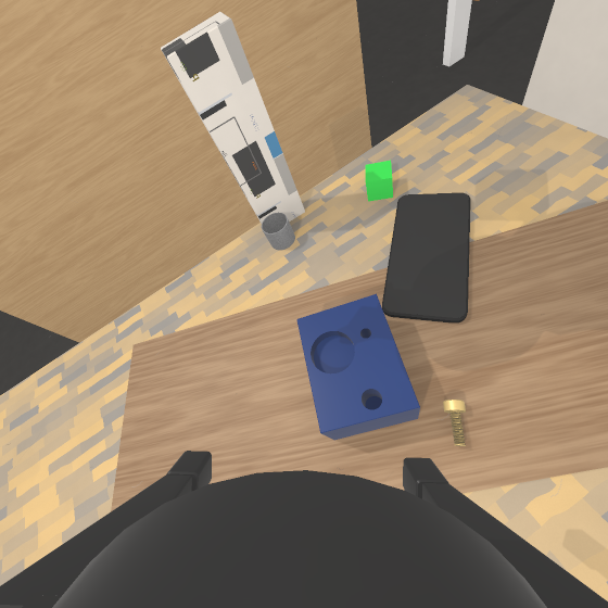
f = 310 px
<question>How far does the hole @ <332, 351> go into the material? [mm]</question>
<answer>10</answer>
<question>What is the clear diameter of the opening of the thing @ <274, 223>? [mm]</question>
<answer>30</answer>
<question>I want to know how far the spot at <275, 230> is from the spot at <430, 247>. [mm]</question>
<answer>184</answer>
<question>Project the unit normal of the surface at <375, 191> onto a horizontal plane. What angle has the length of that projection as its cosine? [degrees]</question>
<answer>0</answer>
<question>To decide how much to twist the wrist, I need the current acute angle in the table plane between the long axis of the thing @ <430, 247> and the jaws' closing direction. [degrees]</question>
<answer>77</answer>
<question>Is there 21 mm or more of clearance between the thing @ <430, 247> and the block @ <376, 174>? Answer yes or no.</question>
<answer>No.</answer>
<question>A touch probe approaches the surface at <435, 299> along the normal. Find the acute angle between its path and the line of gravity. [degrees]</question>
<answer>0</answer>
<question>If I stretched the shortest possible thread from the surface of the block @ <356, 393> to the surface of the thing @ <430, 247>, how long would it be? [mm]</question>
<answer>6</answer>
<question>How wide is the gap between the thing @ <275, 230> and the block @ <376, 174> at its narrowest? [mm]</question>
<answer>97</answer>
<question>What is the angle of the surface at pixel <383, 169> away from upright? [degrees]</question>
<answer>90</answer>
